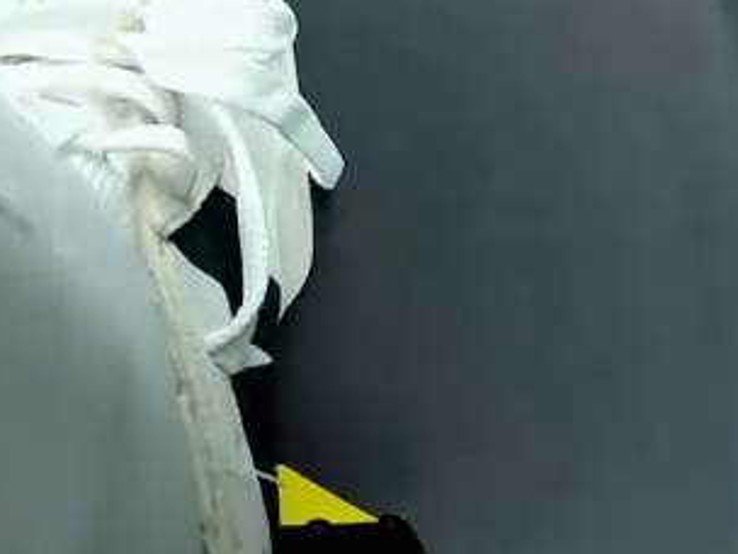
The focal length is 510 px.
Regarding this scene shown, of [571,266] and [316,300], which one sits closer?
[316,300]

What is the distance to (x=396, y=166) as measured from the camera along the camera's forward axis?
173mm

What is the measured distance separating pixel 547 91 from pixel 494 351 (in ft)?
0.343

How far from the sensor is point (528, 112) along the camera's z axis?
0.612ft

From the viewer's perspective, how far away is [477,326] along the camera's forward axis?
0.179 metres

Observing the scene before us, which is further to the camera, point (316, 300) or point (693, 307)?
point (693, 307)

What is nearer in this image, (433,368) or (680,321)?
(433,368)

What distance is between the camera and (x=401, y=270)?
0.567 ft

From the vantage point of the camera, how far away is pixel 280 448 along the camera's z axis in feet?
0.532

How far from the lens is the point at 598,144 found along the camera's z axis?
19.4cm

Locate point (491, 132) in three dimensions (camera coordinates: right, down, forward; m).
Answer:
(0.047, -0.053, 0.182)

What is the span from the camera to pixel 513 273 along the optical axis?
0.183 metres

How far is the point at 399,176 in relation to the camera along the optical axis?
0.173m

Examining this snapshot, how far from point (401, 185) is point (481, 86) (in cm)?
5.3

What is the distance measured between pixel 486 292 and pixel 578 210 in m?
0.054

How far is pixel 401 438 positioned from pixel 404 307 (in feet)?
0.149

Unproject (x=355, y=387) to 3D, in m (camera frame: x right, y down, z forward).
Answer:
(-0.004, 0.037, 0.168)

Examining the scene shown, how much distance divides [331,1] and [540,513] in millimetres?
214

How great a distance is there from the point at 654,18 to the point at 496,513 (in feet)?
0.800

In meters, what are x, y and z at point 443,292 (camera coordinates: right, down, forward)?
(0.026, 0.005, 0.176)

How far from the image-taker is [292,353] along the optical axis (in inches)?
6.44
